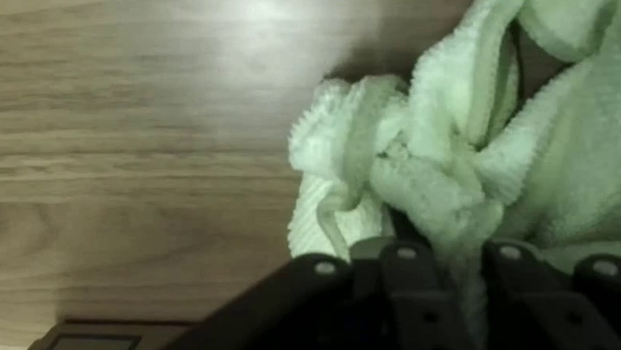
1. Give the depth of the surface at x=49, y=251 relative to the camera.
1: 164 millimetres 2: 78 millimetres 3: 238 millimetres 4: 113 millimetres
3
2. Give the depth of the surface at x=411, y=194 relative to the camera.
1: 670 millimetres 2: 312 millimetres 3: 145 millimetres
3
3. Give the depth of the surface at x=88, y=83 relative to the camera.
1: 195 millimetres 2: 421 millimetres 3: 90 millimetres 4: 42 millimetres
1
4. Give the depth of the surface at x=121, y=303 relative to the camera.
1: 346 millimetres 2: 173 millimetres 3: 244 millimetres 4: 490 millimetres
3
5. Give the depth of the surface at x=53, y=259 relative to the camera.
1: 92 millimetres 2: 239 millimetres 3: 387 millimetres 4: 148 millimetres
2
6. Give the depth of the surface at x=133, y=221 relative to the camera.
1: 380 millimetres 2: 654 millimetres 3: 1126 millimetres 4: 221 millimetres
4
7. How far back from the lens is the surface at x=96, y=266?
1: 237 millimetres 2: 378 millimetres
1
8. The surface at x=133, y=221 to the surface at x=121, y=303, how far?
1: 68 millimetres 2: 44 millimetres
2
